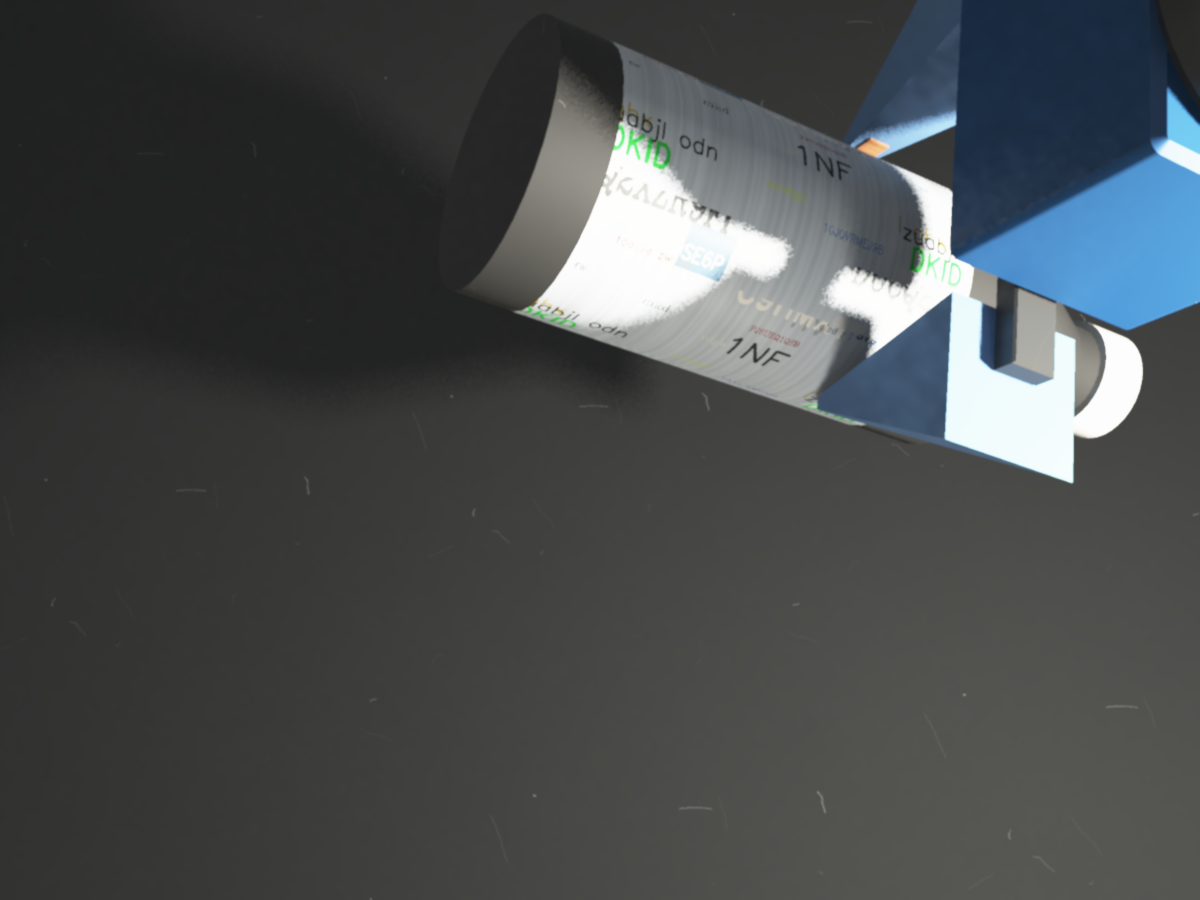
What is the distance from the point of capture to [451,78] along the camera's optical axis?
689 mm

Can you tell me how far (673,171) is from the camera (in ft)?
0.93

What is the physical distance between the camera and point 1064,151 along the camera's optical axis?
0.23 m

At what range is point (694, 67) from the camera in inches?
27.25

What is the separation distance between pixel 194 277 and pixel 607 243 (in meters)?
0.41

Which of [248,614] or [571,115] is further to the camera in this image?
[248,614]

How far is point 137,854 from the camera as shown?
1.771 feet

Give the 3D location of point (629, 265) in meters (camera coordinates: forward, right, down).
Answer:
(0.288, 0.006, -0.040)

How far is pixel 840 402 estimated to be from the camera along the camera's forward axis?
0.31 m

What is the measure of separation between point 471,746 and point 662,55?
1.198ft

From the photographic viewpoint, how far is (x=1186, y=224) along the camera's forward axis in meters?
0.23

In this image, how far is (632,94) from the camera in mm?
283

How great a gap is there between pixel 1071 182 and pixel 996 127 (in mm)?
28

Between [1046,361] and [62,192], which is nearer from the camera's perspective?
[1046,361]

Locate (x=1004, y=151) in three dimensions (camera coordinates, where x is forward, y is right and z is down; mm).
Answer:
(249, 75, -55)

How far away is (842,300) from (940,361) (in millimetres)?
46

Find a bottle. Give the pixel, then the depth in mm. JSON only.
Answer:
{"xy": [709, 229], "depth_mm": 289}

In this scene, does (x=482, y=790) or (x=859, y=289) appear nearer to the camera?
(x=859, y=289)
